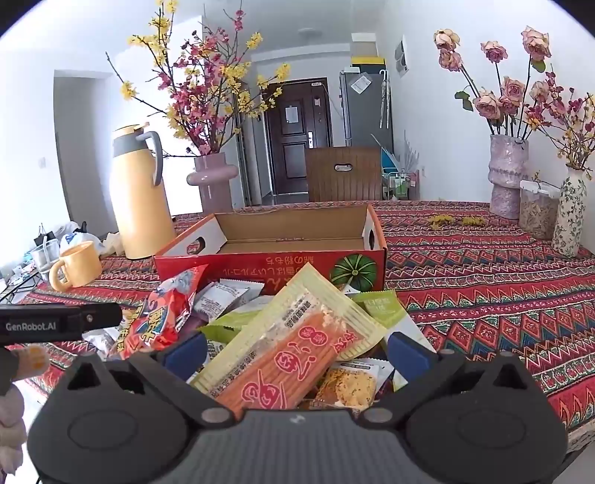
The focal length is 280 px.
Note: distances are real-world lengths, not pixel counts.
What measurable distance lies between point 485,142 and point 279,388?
127.0 cm

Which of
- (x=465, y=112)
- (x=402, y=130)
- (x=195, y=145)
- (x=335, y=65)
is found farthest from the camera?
(x=335, y=65)

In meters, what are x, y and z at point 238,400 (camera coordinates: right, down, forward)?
(-0.041, 0.091, 0.173)

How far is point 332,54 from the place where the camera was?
3550 mm

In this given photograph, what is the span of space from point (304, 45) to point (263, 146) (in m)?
1.962

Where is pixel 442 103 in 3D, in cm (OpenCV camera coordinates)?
(86.4, -99.0, 127.3)

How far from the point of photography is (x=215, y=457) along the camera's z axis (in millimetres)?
40

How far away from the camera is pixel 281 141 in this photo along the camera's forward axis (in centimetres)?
464.8

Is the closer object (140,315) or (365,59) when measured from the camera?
(140,315)

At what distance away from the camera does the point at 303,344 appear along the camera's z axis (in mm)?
217

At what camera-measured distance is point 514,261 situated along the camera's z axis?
1.295 ft

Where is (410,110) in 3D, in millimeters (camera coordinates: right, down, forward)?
(978, -1383, 1982)

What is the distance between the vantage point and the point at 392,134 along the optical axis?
111.76 inches

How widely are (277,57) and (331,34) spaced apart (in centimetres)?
103.4

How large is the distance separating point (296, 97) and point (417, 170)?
3282 mm

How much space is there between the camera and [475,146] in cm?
100.3

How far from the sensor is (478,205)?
746 millimetres

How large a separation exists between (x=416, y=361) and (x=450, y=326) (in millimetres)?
224

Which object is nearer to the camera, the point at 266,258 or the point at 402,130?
the point at 266,258

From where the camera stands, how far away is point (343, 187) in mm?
1362

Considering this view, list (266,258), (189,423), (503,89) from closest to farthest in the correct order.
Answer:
1. (189,423)
2. (266,258)
3. (503,89)

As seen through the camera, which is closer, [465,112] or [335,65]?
[465,112]

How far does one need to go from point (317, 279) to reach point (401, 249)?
29.4cm
